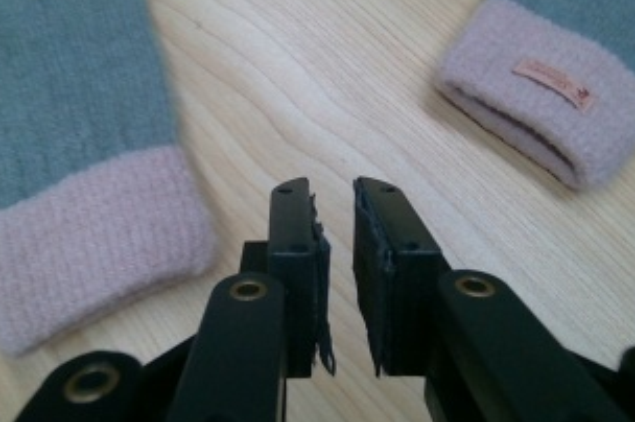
width of the pink ribbed cuff at pixel (x=581, y=141) in scene (cm)	5.7
object length the pink ribbed cuff at pixel (x=581, y=141) (cm)	8.4
Euclidean the small tag at pixel (x=533, y=69)–the pink ribbed cuff at pixel (x=581, y=141) (cm)	3.5
